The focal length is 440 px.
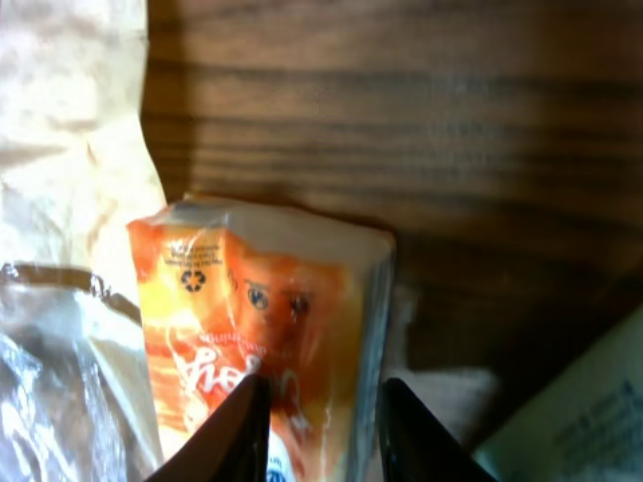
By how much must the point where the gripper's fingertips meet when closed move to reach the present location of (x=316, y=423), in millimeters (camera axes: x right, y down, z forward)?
(-2, 2, -10)

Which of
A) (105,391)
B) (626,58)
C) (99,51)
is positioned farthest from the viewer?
(105,391)

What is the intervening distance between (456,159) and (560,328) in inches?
1.55

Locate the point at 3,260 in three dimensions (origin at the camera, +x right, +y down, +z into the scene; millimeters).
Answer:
(-74, 5, 102)

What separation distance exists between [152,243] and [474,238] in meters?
0.064

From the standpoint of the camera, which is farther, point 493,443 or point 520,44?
point 493,443

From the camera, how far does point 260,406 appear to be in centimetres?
8.4

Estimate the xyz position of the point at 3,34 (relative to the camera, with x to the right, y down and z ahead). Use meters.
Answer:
(-0.070, -0.046, 0.096)

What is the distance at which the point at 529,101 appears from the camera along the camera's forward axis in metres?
0.072

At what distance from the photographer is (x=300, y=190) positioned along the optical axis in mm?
96

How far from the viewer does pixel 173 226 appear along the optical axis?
0.283 ft

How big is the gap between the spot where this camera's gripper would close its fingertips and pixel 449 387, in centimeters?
2.9

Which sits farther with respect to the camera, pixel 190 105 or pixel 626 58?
pixel 190 105

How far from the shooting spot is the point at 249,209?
0.311 feet

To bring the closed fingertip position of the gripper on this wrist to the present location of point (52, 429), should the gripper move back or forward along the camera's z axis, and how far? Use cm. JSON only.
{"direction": "forward", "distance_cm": 3.5}

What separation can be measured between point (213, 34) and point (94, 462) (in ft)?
0.408

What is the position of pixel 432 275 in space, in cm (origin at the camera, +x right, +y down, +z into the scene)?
(2.3, 0.7, 9.1)

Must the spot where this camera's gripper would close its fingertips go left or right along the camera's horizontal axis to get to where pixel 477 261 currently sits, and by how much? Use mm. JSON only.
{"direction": "right", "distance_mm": 30}

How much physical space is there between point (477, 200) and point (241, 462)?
6.1 centimetres

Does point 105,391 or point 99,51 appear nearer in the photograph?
point 99,51

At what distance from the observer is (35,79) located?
9.2cm

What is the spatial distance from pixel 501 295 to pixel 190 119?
78mm

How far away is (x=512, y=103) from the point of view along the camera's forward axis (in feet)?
0.240

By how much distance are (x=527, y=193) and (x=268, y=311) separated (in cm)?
5.2

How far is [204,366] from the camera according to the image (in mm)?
92

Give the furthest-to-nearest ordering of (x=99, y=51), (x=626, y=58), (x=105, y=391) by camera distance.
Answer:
1. (x=105, y=391)
2. (x=99, y=51)
3. (x=626, y=58)

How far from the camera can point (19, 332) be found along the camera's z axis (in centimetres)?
11.5
